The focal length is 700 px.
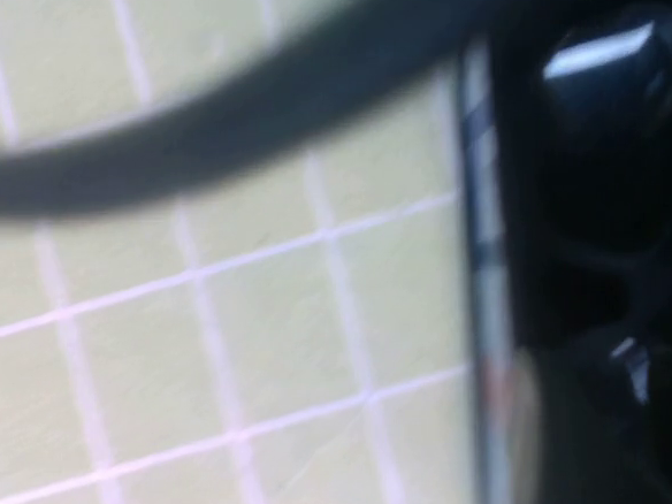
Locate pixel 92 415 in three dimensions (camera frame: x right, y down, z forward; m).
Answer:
(-0.072, 0.049, 0.209)

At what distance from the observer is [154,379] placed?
0.681ft

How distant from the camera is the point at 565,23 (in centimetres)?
17.3

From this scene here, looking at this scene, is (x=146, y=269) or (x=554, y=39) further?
(x=146, y=269)

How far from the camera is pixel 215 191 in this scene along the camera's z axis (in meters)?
0.206

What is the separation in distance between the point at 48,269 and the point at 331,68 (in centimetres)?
10.2

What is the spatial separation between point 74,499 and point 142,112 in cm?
11.7

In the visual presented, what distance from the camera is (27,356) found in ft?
0.688

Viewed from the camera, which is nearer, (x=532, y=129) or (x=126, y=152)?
(x=532, y=129)

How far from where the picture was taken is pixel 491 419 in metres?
0.204

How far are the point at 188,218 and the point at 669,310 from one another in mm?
132

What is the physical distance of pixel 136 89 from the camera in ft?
0.678

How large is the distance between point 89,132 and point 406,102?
3.66 inches

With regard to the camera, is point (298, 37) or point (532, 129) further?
point (298, 37)

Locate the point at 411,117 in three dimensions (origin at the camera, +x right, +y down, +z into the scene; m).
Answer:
(0.022, -0.039, 0.203)

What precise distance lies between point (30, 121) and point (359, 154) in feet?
0.318

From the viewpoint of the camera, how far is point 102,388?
20.9cm

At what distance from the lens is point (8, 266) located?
21.0 centimetres

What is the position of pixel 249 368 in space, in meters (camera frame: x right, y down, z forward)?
(-0.026, 0.035, 0.206)

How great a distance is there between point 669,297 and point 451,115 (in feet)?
0.252

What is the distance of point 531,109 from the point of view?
181mm
